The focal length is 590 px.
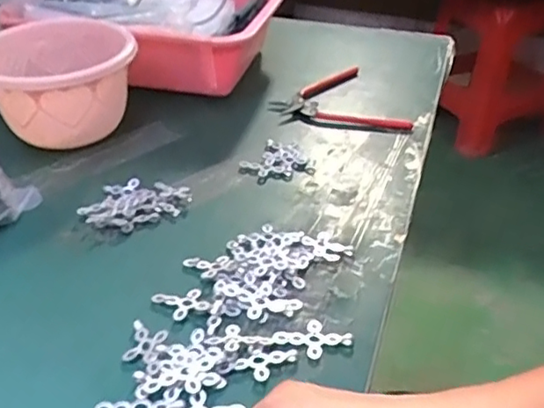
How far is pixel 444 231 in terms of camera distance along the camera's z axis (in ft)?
5.640

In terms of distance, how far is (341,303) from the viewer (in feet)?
1.331

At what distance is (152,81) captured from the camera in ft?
2.087

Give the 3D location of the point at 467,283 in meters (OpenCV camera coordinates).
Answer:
(0.462, 0.187, 1.405)

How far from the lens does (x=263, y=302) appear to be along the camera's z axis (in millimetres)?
398

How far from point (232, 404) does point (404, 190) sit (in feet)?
0.841

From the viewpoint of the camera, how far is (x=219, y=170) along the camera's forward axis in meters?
0.538

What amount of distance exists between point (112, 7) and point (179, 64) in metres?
0.097

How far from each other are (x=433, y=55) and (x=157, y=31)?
1.077ft

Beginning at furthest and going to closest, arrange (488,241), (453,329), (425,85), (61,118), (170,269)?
(488,241) > (453,329) > (425,85) > (61,118) > (170,269)

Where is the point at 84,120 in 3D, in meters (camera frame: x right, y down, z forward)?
(-0.170, -0.076, 0.539)

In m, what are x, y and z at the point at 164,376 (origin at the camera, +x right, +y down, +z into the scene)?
(-0.063, 0.101, 0.348)

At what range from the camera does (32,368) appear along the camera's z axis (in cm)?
35.7

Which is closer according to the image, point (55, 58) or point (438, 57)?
point (55, 58)

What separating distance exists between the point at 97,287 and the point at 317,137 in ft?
0.863

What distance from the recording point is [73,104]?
520 millimetres

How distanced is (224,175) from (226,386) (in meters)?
0.228

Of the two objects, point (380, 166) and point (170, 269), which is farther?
point (380, 166)

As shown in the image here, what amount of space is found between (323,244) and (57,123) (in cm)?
26.5

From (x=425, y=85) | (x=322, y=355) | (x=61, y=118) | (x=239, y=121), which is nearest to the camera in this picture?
(x=322, y=355)

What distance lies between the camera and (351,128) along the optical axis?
0.601 metres

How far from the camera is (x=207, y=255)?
0.449 meters

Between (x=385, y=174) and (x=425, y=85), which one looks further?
(x=425, y=85)
